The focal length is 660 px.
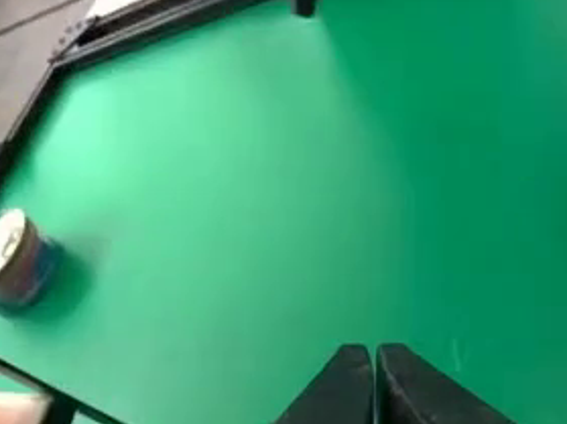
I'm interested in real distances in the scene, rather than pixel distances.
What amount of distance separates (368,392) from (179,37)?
25.41 inches

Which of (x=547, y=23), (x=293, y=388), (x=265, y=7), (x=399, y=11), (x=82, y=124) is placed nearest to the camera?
(x=293, y=388)

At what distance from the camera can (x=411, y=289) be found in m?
0.338

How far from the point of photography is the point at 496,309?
30.4cm

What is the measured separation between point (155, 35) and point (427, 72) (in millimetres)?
372

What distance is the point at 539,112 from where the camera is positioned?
36.1cm

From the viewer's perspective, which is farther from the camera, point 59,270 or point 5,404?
point 59,270

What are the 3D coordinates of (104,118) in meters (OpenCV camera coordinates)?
(-0.178, -0.093, 0.675)

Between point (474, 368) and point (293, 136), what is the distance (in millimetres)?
238

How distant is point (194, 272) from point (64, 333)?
0.401 ft

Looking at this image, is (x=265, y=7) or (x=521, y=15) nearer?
(x=521, y=15)

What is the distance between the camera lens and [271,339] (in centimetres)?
37.3

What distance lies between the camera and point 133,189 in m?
0.561

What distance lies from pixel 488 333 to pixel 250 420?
13.4 centimetres

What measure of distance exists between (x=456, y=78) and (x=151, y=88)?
1.109ft

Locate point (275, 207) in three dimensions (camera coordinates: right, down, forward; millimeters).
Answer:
(-5, -2, 442)

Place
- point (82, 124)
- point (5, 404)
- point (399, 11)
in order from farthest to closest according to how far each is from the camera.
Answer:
point (82, 124) > point (399, 11) > point (5, 404)

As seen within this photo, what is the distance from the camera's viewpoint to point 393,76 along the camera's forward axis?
1.491 ft

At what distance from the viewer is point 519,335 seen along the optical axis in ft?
0.947

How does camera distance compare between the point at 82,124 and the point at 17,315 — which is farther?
the point at 82,124

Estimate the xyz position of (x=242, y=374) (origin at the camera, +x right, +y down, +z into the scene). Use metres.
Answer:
(-0.022, 0.092, 0.369)

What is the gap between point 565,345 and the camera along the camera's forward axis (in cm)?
27.4

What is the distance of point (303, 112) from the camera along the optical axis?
1.601 ft
